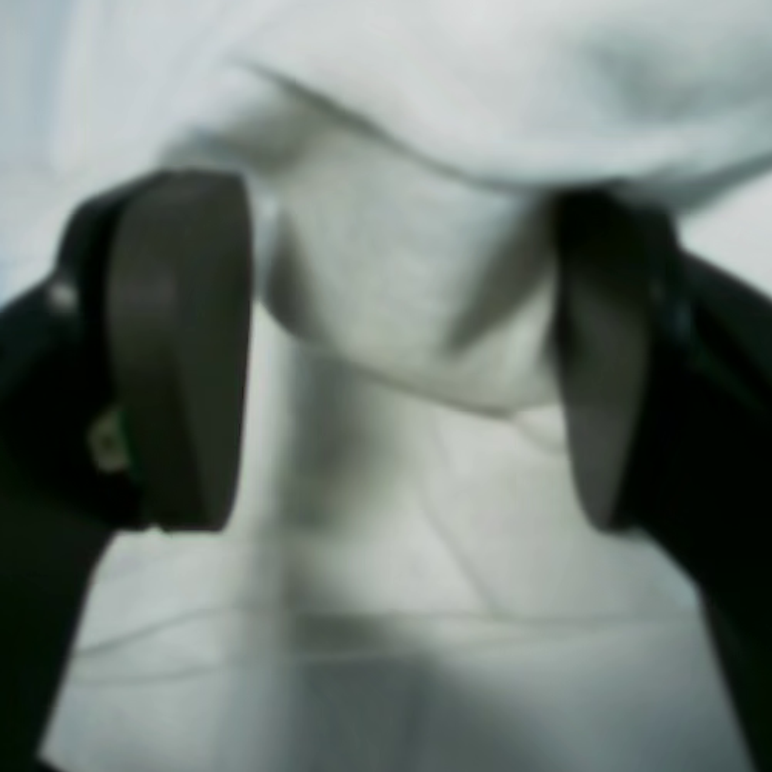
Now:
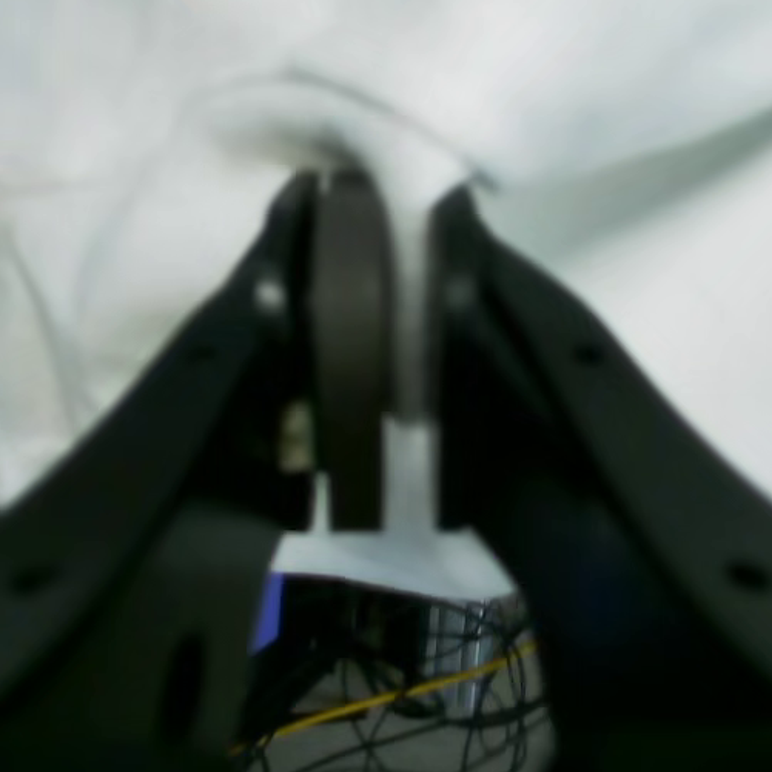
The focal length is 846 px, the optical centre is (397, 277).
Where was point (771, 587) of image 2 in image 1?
on the gripper
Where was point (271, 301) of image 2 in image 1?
on the gripper
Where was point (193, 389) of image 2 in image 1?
on the gripper
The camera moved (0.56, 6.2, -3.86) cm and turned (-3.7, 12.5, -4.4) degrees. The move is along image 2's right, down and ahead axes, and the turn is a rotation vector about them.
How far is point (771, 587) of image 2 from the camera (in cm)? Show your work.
In image 1: it moves with the camera, so can't triangulate
Depth by eye ≈ 5.6 cm
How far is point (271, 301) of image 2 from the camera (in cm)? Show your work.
In image 1: it moves with the camera, so can't triangulate
Depth by eye ≈ 9.4 cm
